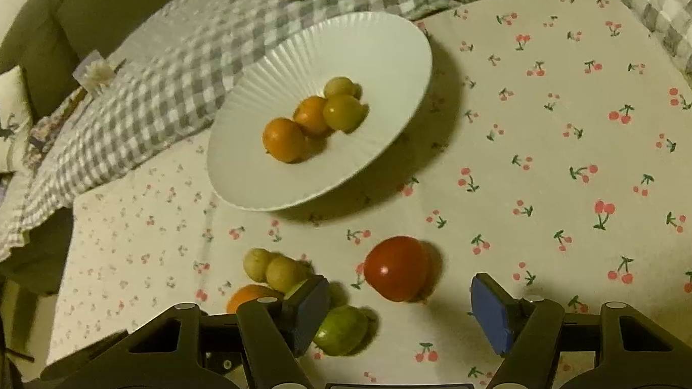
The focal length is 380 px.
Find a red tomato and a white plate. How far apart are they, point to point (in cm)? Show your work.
Red tomato: at (395, 267), depth ≈ 20.4 cm
White plate: at (379, 50), depth ≈ 31.2 cm
Gap in the image plane ≈ 16.4 cm
Depth gap = 31.2 - 20.4 = 10.8 cm
Straight-line distance = sqrt(gap in the image plane^2 + depth gap^2) = sqrt(16.4^2 + 10.8^2) = 19.6 cm
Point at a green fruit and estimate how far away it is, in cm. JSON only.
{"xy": [345, 327], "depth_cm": 20.2}
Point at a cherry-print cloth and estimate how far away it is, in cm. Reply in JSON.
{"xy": [558, 162], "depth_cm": 22.1}
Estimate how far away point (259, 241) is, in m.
0.285
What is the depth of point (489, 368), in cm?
18.1
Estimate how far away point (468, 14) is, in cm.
30.2
